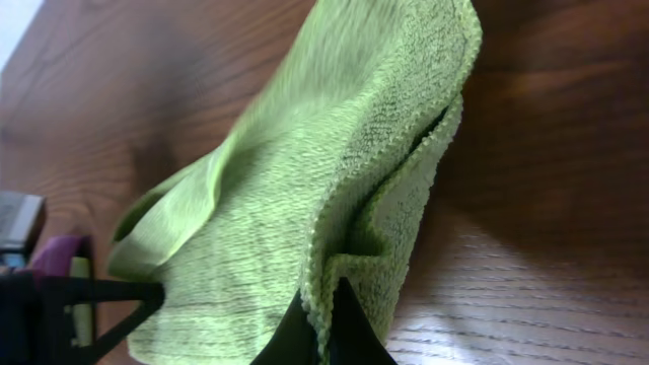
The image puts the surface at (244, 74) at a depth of 21.2 cm.
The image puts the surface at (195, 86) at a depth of 24.6 cm.
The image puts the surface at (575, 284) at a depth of 10.7 cm.
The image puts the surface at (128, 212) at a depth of 25.5 cm.
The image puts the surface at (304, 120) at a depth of 17.4 cm.
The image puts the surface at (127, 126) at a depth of 31.6 cm.
